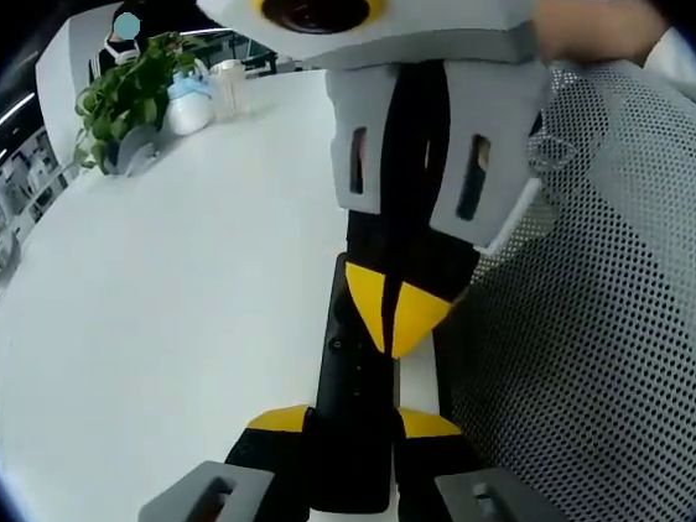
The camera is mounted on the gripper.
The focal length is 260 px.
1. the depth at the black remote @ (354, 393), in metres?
Around 0.112 metres.
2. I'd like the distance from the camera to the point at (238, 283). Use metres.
Around 0.185 metres.
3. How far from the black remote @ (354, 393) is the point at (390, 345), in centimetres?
Around 3.0 centimetres.
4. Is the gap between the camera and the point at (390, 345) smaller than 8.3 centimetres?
Nope.
